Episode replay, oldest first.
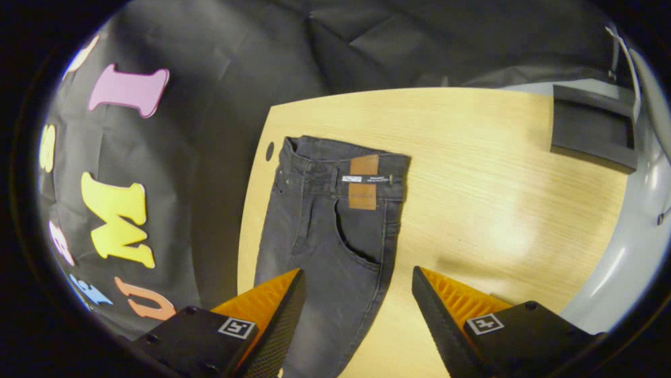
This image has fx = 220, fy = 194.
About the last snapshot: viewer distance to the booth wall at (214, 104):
533 mm
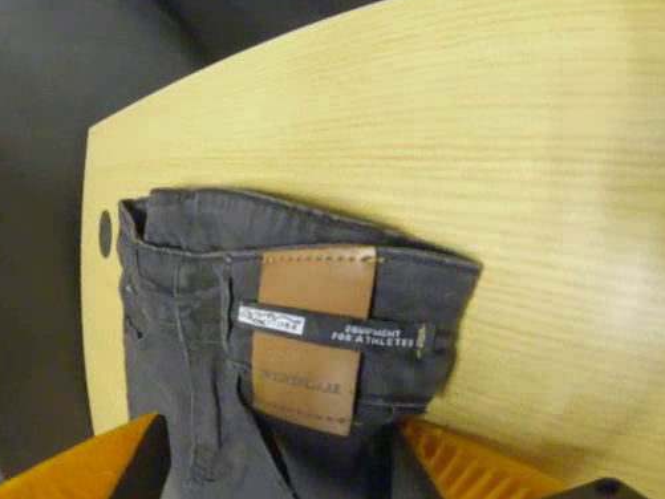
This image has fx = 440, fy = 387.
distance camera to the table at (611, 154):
88 mm
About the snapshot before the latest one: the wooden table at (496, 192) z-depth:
134 mm
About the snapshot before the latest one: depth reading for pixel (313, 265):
303 mm
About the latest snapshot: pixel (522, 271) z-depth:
109 mm
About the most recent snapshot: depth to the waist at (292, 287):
147 mm
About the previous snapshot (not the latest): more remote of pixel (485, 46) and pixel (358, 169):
Pixel (485, 46)
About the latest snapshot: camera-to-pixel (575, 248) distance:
97 mm
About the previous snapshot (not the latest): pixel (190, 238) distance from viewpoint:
593 mm
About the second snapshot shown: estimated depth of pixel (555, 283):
102 mm
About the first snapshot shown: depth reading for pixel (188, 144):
521 mm
